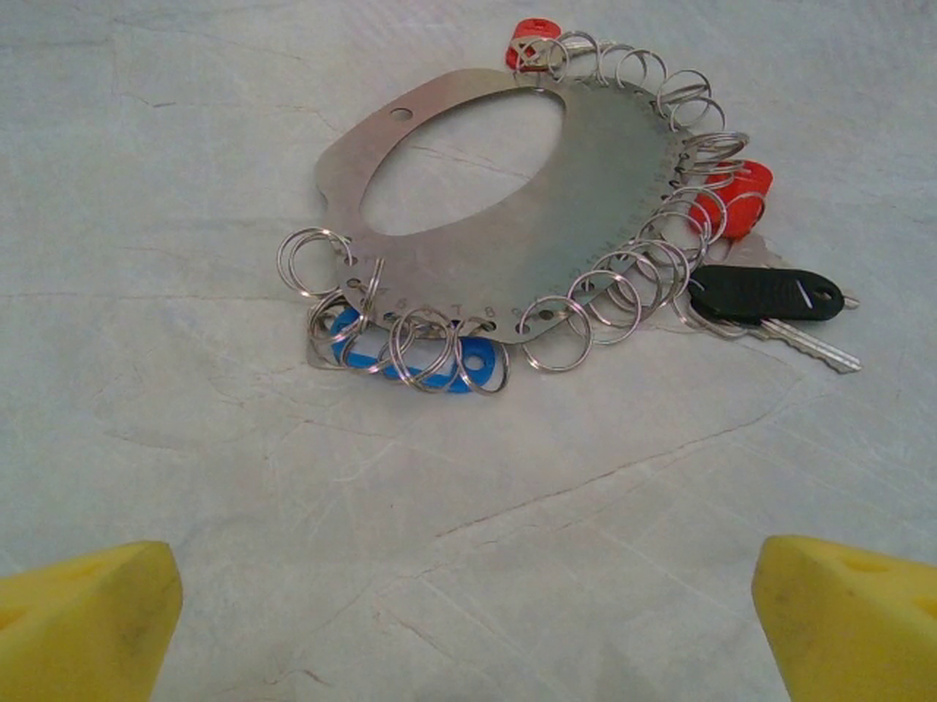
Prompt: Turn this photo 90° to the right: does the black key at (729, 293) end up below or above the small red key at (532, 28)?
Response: below

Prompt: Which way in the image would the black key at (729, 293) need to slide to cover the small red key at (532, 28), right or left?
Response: left

